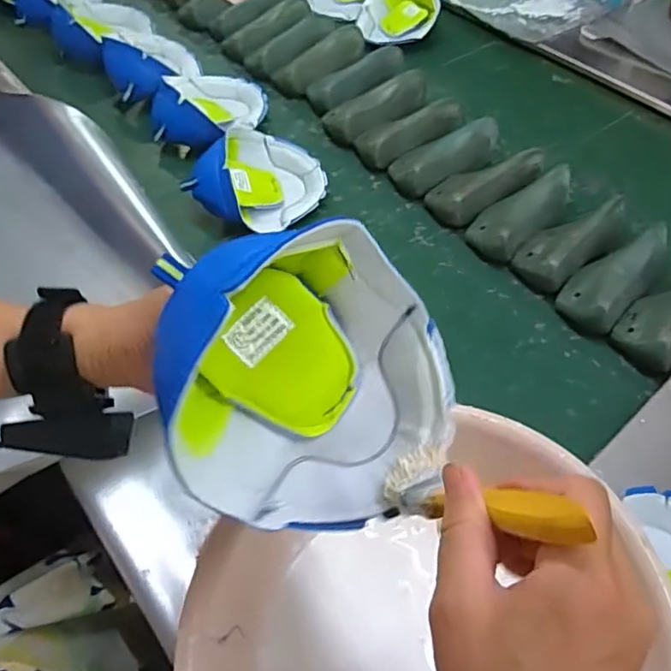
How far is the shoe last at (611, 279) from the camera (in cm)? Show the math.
Edge pixels: (665, 223), (571, 323)
Physical size ≈ 17.1 cm
Apparent size = √((665 − 571)² + (323 − 223)²) = 137 px
Focal length ≈ 570 px
Distance = focal length × physical size / apparent size = 570 × 17.1 / 137 = 71.1 cm
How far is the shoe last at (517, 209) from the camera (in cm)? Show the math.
Edge pixels: (470, 246), (569, 167)
Physical size ≈ 17.5 cm
Apparent size = √((569 − 470)² + (246 − 167)²) = 127 px
Distance = focal length × physical size / apparent size = 570 × 17.5 / 127 = 78.5 cm
